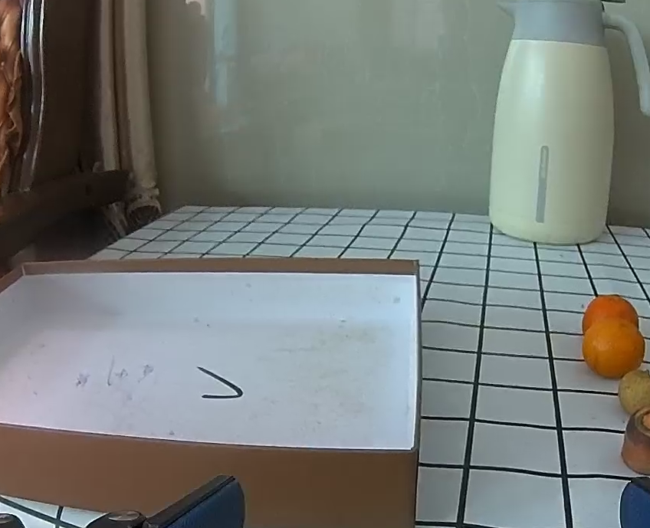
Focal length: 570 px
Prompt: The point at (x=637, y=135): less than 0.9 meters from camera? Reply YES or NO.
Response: YES.

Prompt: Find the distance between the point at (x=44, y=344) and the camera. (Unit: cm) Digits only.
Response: 39.9

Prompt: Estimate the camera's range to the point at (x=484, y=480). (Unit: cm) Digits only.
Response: 24.0

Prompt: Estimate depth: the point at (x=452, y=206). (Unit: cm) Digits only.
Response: 71.8

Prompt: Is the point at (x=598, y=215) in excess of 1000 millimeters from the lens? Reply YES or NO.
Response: NO.

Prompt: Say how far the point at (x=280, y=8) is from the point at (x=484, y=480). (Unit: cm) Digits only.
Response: 65.9

